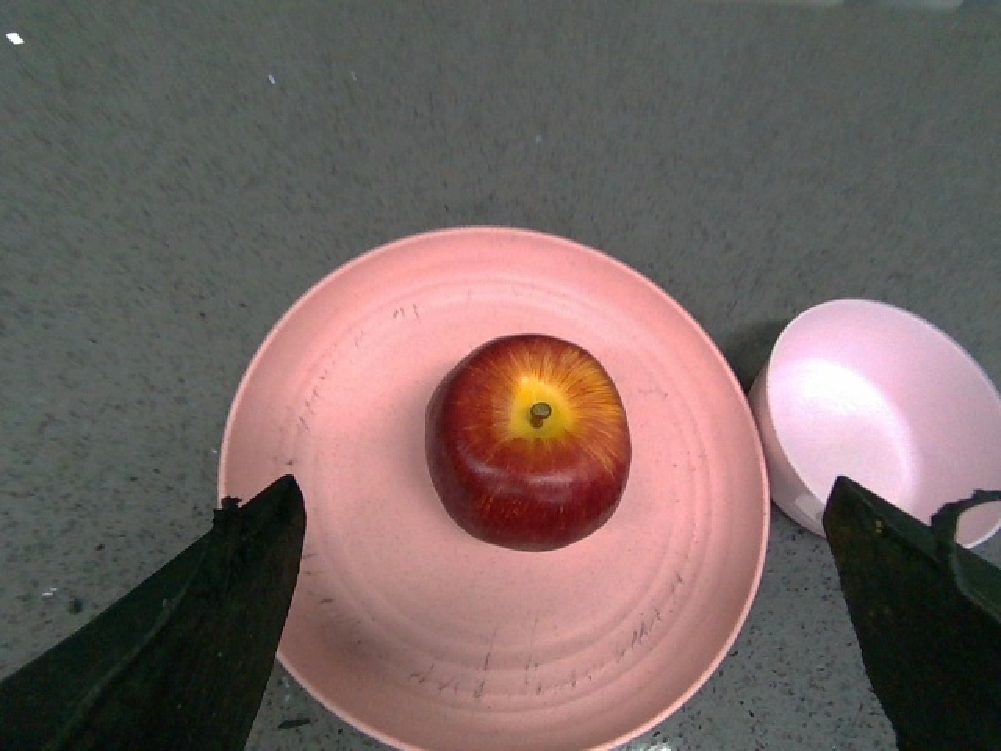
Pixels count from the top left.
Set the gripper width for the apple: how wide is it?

7.1 cm

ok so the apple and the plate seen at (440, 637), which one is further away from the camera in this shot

The plate

